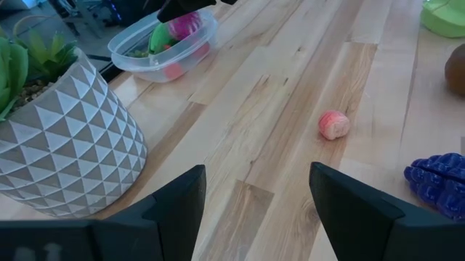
Query: Suppose an object were set at the exact midpoint of the brown fruit at (453, 71) and the small pink toy fruit at (333, 123). Would it show up right of the brown fruit at (453, 71) in the image?
Result: no
Query: Would moving the small pink toy fruit at (333, 123) leftward in the camera view bring it horizontally closer to the brown fruit at (453, 71)?
Result: no
